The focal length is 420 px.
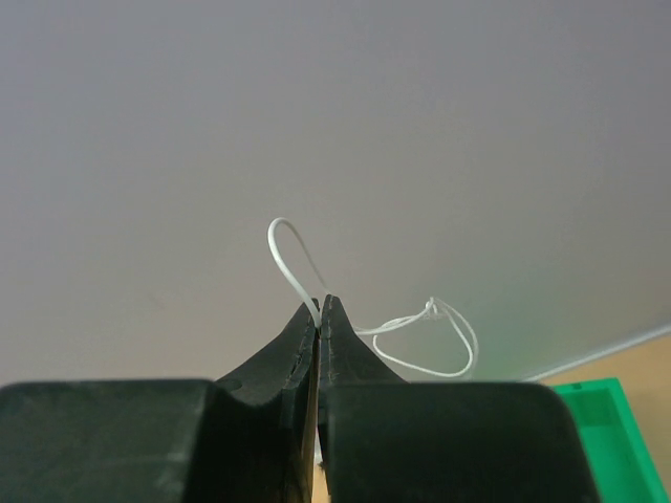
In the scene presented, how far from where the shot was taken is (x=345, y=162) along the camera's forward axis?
0.28m

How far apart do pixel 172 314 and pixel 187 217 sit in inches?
4.28

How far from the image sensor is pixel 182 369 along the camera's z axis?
41.8 cm

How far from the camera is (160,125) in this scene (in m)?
0.26

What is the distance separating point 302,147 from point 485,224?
0.520ft

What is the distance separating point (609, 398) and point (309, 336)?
0.38 metres

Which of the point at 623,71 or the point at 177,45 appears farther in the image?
the point at 623,71

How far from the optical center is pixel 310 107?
0.847 feet

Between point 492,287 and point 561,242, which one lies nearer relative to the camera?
point 561,242

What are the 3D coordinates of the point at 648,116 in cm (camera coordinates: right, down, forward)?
(21.2, -9.4, 27.9)

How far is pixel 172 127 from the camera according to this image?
26.1cm

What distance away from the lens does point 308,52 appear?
0.783 feet

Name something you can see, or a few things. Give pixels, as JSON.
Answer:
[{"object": "thin white wire", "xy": [433, 307]}]

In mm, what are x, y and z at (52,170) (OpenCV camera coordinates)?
(-190, -56, 273)

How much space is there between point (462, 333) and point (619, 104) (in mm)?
238

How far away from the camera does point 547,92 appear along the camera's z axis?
0.26 m

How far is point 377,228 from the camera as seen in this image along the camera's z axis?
324mm

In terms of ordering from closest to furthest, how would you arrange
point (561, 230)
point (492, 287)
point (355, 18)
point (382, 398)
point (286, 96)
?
point (382, 398) < point (355, 18) < point (286, 96) < point (561, 230) < point (492, 287)
